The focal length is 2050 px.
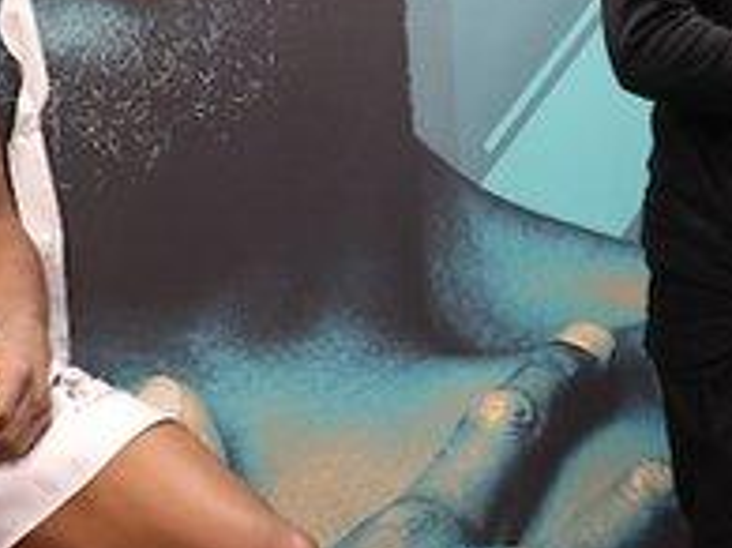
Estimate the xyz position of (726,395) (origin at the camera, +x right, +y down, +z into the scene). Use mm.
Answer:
(403, 137, 2278)

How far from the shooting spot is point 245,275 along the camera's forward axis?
2.66 m

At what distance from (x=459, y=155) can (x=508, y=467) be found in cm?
43

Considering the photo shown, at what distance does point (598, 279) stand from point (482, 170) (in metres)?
0.24

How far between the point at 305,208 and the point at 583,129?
44 centimetres

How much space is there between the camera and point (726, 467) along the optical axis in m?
2.29

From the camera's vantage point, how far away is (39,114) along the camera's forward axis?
2.43m

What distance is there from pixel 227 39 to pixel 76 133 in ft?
0.75

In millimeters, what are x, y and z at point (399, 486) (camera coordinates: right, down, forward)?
(46, 280, 2741)

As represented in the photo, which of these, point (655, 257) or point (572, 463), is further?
point (572, 463)

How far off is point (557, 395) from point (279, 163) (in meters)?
0.52

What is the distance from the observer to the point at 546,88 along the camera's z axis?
2.85m

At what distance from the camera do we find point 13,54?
246 cm

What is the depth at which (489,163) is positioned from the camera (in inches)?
111

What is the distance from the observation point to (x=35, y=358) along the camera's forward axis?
2026 millimetres

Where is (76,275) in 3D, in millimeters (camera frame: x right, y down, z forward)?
(-353, 1, 2564)

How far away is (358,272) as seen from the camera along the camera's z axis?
107 inches

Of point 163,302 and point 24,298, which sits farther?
point 163,302

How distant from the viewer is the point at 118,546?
1973 mm

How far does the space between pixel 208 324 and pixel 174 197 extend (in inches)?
6.6
